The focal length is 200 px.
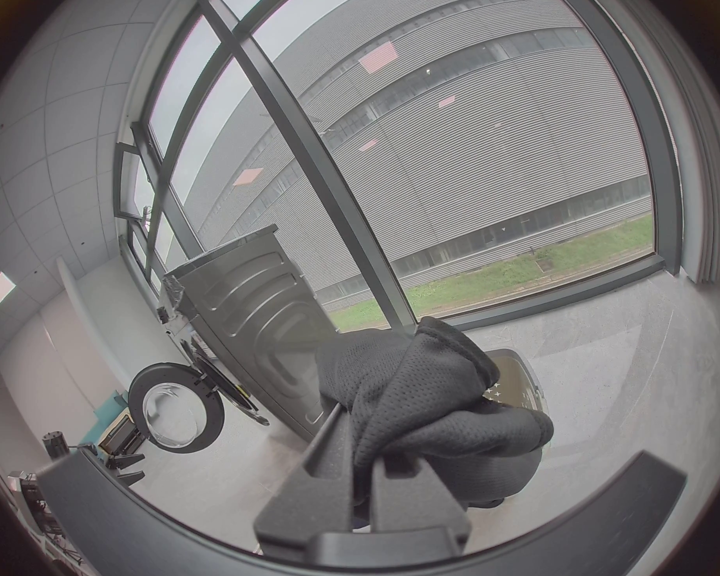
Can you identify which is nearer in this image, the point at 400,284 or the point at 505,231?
the point at 505,231

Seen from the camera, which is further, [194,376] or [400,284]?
[400,284]

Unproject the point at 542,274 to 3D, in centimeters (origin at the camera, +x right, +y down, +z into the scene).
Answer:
(86.9, -6.7, 77.0)

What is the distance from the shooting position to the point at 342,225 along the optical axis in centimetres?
82.3

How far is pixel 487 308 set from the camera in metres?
0.916

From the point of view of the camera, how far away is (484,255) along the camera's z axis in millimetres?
830

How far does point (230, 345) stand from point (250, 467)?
83.7 cm

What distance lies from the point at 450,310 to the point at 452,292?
0.107m

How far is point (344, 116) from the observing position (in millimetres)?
708

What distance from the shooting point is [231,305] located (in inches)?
18.62

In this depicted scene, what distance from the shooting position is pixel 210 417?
2.233 ft

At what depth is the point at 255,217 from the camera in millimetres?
1136

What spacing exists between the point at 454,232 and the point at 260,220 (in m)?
1.078

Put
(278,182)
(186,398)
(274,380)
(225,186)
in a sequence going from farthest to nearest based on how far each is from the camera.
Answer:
(225,186)
(278,182)
(186,398)
(274,380)

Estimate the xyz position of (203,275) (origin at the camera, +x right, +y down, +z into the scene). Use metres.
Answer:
(-0.387, -0.033, 0.428)

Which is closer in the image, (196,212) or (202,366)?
(202,366)

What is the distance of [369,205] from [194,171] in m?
1.428

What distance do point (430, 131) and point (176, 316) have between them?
1011 millimetres

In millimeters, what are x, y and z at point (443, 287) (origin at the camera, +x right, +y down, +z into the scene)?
(414, -2, 969)

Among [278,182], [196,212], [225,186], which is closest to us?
[278,182]

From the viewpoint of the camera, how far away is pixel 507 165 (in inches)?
24.03

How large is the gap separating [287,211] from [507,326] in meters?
1.236

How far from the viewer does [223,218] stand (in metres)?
1.257
